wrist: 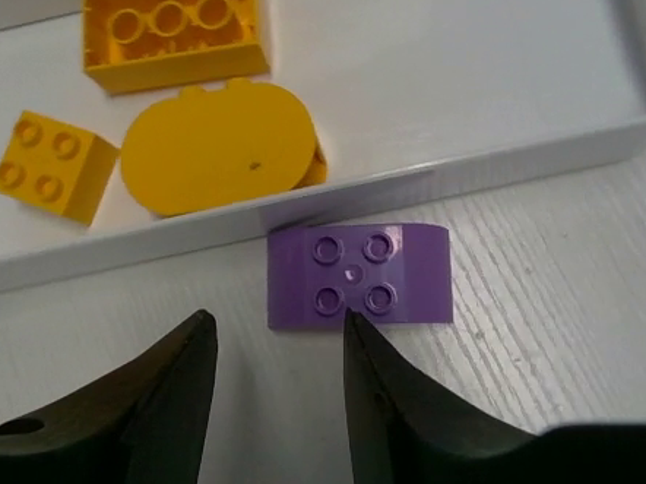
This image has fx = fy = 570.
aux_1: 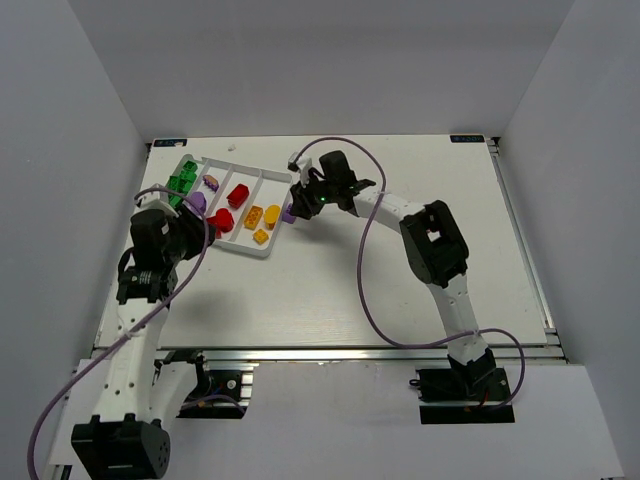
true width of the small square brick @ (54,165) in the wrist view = 3.6 centimetres.
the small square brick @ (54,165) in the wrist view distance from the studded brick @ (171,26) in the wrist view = 6.5 centimetres.
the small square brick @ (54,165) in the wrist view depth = 20.0 centimetres.
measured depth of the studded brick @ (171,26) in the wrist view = 20.6 centimetres.
